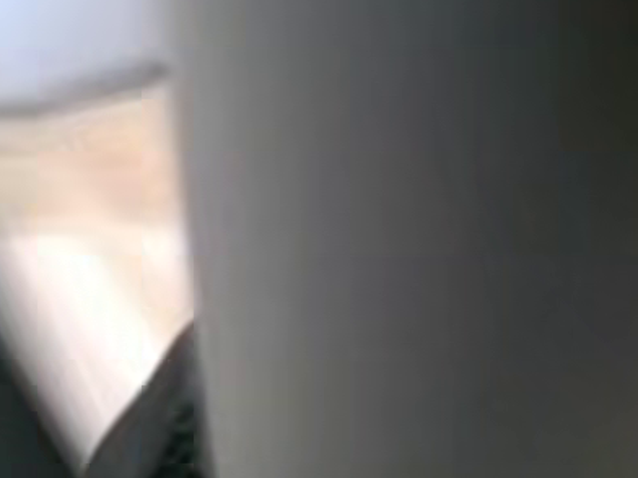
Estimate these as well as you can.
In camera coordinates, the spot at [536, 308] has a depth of 67 millimetres.
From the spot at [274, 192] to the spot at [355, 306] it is 17 millimetres.
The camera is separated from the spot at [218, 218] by 72 millimetres.
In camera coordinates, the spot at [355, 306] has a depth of 78 millimetres.
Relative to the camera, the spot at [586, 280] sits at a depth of 65 millimetres.
